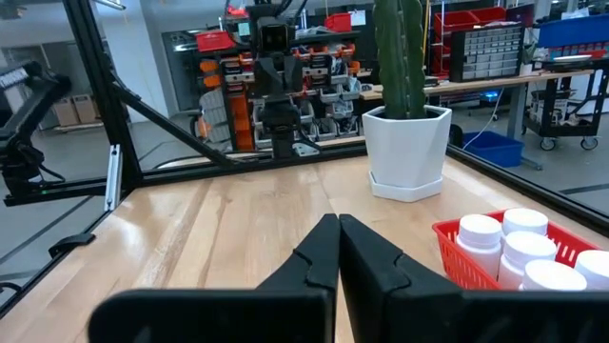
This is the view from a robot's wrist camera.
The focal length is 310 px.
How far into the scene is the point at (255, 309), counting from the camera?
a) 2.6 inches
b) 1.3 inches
b
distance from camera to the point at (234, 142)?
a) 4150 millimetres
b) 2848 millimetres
b
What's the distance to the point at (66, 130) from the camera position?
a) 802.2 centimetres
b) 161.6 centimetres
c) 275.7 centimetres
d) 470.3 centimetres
d
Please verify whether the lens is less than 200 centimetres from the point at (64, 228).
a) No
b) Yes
a
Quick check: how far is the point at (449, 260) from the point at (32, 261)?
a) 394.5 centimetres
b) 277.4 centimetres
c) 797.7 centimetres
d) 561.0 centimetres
b
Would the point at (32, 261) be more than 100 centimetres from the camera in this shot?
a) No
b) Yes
b
